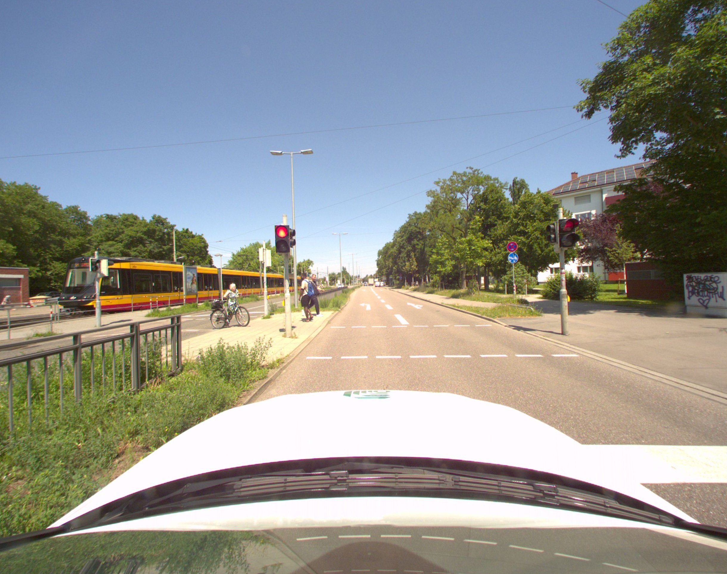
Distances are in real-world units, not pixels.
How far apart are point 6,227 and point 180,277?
46968 millimetres

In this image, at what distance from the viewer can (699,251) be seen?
10.3m

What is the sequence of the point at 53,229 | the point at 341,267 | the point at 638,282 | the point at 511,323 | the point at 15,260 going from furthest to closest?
the point at 53,229 > the point at 15,260 > the point at 341,267 > the point at 638,282 > the point at 511,323

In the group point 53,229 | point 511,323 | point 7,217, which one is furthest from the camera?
point 53,229

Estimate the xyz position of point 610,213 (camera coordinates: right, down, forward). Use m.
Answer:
(10.29, -3.05, 12.01)

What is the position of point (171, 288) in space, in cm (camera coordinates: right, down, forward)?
(-1421, 10, 2136)

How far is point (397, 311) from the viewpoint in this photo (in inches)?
587

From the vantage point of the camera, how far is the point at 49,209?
57.8 meters

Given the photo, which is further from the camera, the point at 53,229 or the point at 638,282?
the point at 53,229

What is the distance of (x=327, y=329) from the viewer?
9.42m

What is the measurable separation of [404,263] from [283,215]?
52.0 metres

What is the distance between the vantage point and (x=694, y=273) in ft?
35.9

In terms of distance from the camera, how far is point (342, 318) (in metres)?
12.5

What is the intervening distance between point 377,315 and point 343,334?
4.82 meters

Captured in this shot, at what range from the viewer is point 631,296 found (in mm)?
17972

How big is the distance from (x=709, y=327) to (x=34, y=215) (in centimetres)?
9016

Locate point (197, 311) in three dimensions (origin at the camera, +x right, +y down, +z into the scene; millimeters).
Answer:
(-10795, 1540, 18754)

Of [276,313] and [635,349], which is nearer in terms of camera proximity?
[635,349]

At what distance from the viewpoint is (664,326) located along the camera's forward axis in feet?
25.5

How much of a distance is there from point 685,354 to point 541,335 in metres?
2.68

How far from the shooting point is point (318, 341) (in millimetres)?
7520

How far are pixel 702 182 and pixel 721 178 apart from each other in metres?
2.45
